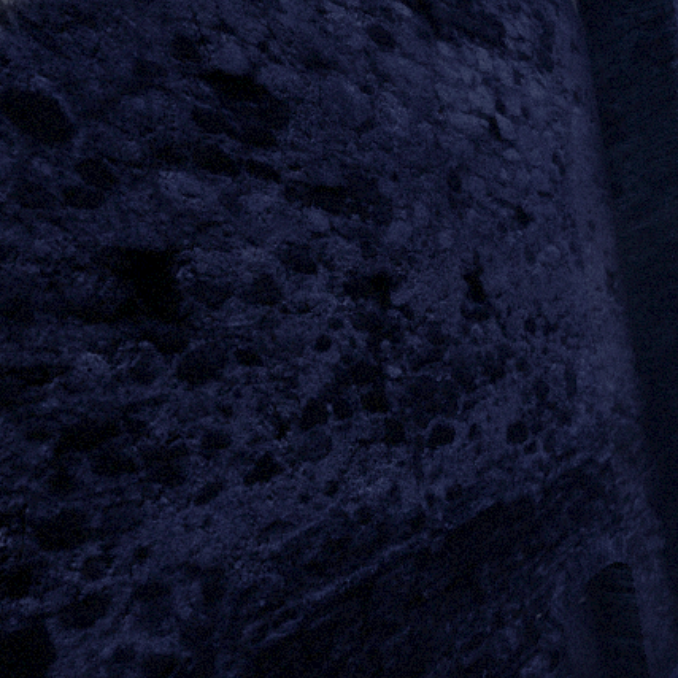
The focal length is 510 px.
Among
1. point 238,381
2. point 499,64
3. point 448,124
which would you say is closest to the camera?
point 238,381

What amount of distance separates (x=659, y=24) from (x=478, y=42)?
2.29m

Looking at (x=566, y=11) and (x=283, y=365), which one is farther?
(x=566, y=11)

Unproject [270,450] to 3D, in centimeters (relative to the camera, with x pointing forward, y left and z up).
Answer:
(218, 31, -50)

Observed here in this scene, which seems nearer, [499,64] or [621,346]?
[499,64]

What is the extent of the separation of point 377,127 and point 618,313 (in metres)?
3.43

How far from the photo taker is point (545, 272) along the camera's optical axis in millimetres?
4338

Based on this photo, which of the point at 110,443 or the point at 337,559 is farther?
the point at 337,559

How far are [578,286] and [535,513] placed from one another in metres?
2.10

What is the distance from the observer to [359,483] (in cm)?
250

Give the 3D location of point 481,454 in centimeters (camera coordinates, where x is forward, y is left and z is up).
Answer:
(328, -88, -75)

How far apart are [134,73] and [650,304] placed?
5182mm

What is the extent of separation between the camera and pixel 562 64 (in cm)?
525

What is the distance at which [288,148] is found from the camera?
2.64m

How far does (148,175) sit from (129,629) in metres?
1.74

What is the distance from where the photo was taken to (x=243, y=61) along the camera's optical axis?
256 centimetres

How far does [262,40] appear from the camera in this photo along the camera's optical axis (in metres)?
2.67

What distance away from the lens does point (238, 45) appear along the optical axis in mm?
2557

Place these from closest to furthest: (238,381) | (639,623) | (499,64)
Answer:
(238,381) < (499,64) < (639,623)

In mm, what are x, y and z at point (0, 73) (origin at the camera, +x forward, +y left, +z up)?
(1757, 1179, 910)

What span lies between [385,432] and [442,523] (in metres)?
0.67

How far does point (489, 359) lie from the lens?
3.53 m

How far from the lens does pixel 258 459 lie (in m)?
2.12
